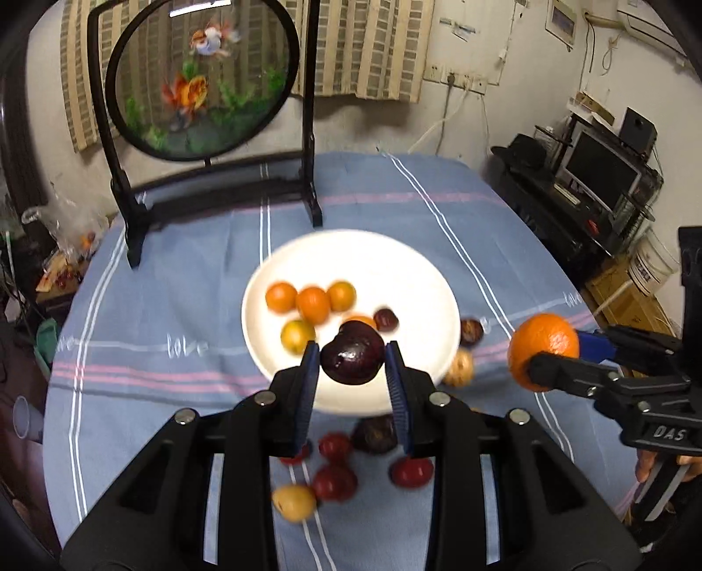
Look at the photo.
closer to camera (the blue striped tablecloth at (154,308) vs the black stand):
The blue striped tablecloth
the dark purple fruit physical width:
25 mm
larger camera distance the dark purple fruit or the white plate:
The white plate
